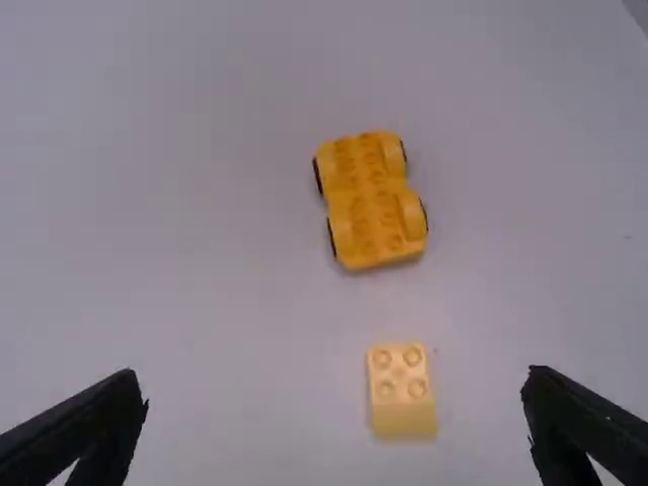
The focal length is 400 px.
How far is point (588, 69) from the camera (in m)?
0.298
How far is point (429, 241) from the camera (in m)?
0.255
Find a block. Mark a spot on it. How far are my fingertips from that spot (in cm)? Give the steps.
Where the fingertips would meet: at (334, 390), depth ~ 9.5 cm
Block: at (403, 391), depth ~ 20.8 cm
Ahead = object depth - fingertip depth = 20.8 - 9.5 = 11.3 cm
Right of the fingertips ~ 3.7 cm
Down from the fingertips ~ 4.2 cm
Straight-line distance = sqrt(ahead**2 + right**2 + down**2) = sqrt(11.3**2 + 3.7**2 + 4.2**2) = 12.6 cm
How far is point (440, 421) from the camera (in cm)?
21.0
